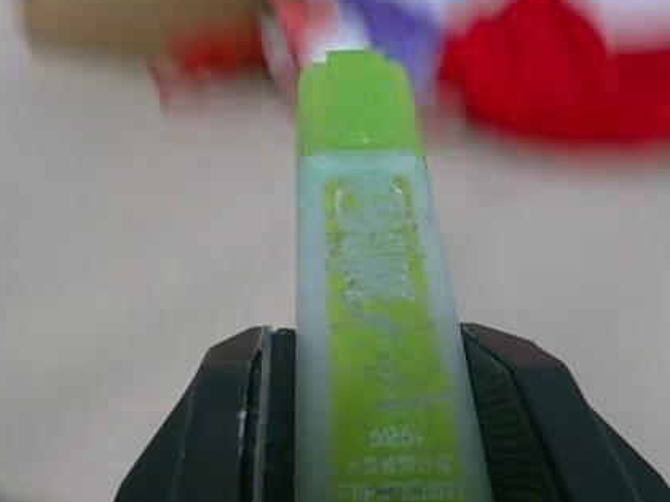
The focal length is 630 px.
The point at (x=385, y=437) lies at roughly 0.073 m from the camera.
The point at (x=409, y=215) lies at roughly 0.100 m from the camera.
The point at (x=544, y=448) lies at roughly 0.063 m from the camera.
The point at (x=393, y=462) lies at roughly 0.071 m from the camera.
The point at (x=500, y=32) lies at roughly 0.460 m from the camera.
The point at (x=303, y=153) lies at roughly 0.115 m from the camera.
